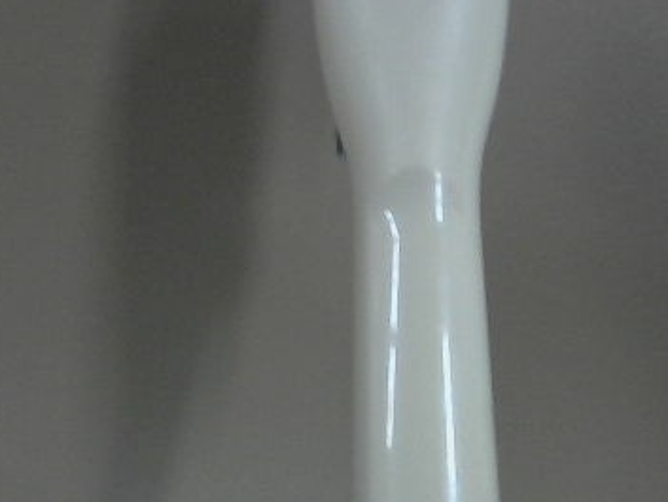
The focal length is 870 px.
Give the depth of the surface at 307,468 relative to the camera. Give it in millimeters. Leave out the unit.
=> 360
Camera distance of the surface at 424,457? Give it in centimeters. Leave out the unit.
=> 14.0
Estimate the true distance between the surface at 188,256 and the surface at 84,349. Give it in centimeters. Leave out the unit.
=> 5.7
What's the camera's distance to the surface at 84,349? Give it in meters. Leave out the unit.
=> 0.352
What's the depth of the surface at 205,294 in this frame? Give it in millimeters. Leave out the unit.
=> 349
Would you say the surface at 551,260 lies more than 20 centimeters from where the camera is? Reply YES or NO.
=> YES
